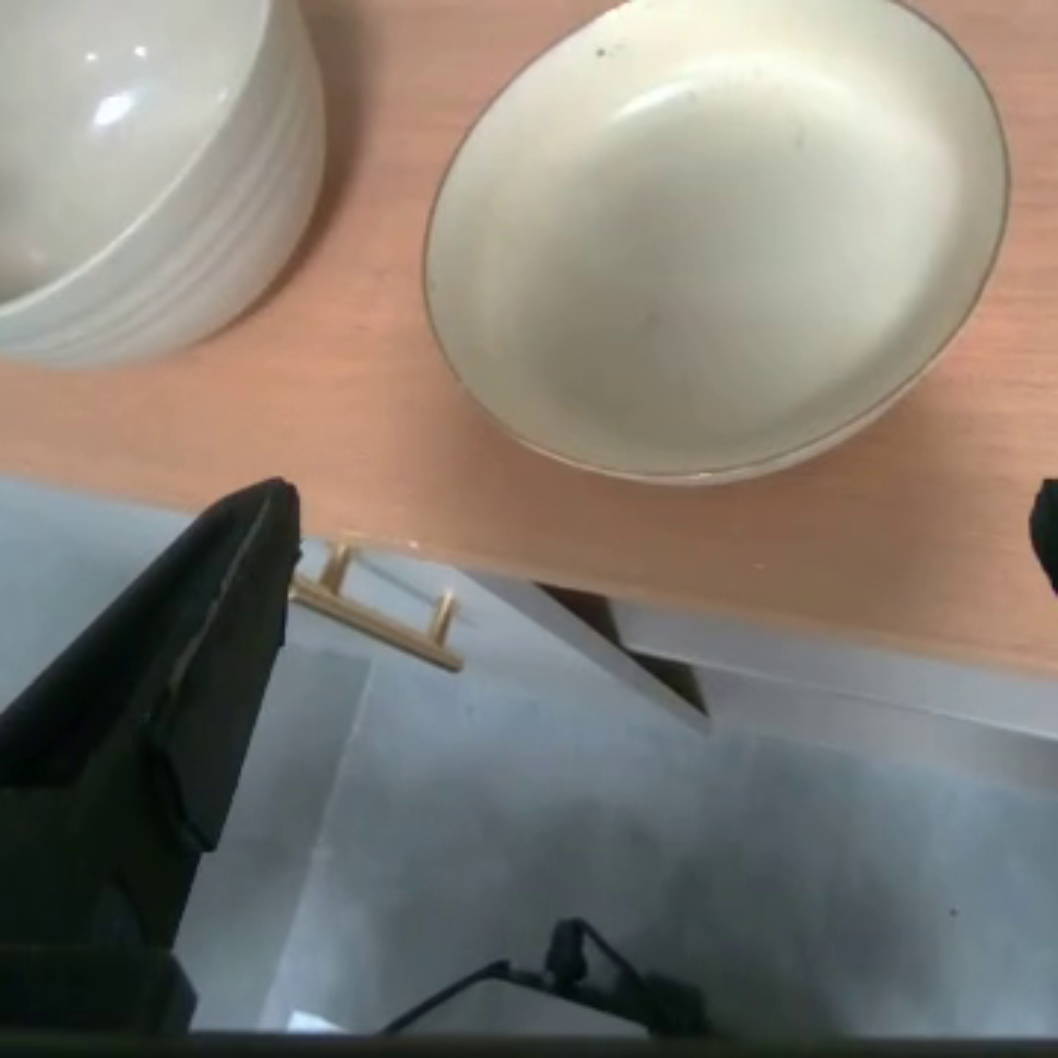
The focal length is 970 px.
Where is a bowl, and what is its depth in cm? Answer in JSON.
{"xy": [727, 192], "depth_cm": 27.3}
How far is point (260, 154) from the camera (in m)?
0.248
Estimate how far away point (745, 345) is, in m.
0.256
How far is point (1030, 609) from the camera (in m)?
0.213
